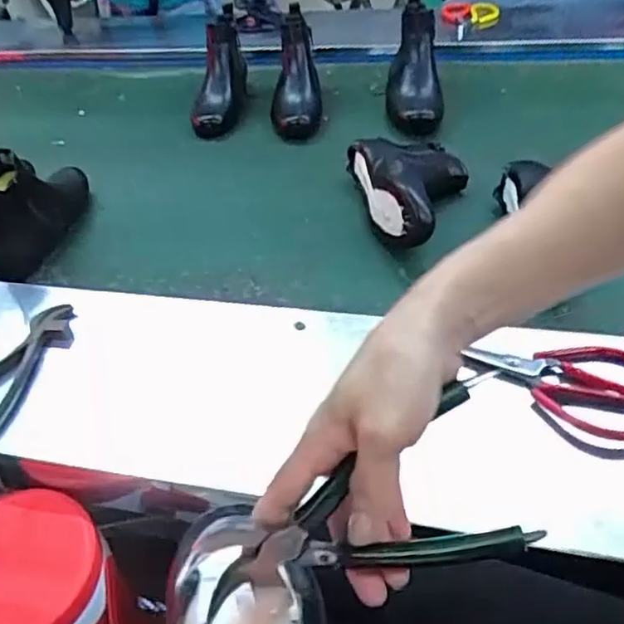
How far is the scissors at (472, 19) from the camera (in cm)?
131.7
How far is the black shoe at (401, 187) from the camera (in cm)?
84.0
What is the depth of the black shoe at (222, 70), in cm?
115.8
